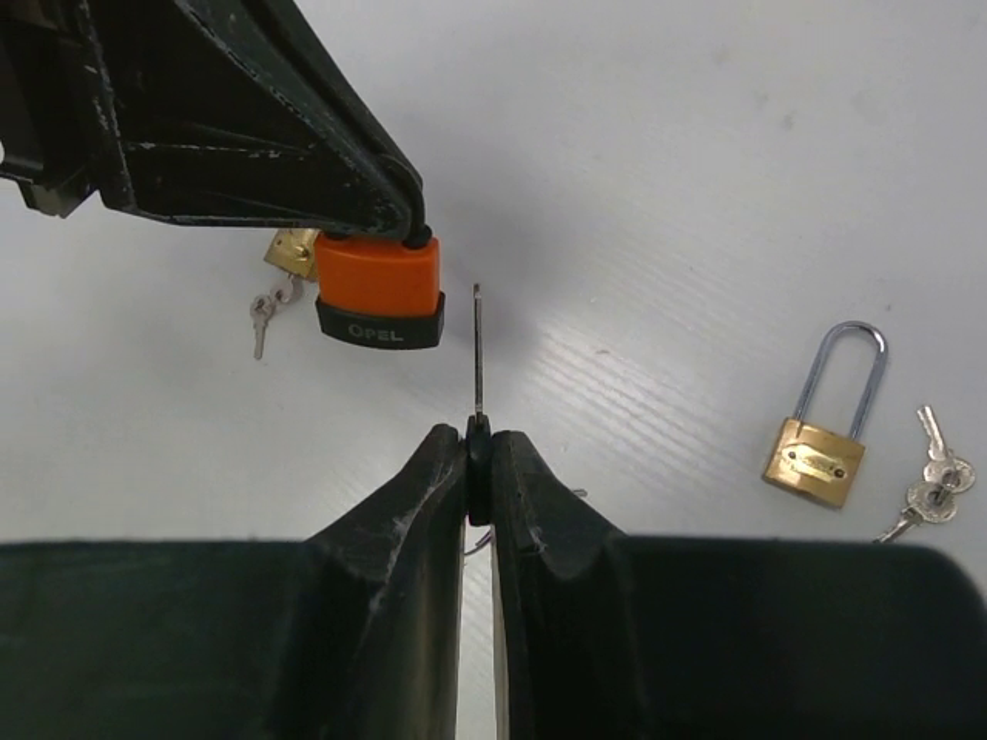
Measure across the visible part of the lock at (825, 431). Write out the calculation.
Physical size ≈ 7.6 cm
Edges: (801, 494), (868, 324)
Size in the image = √((868 - 801)² + (494 - 324)²) = 183 px
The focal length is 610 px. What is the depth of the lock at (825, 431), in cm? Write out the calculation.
Depth = focal length × physical size / size in the image = 610 × 7.6 / 183 = 25.3 cm
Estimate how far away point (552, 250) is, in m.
0.288
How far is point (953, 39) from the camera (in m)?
0.259
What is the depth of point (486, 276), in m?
0.294
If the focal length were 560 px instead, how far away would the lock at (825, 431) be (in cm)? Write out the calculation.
Depth = focal length × physical size / size in the image = 560 × 7.6 / 183 = 23.3 cm
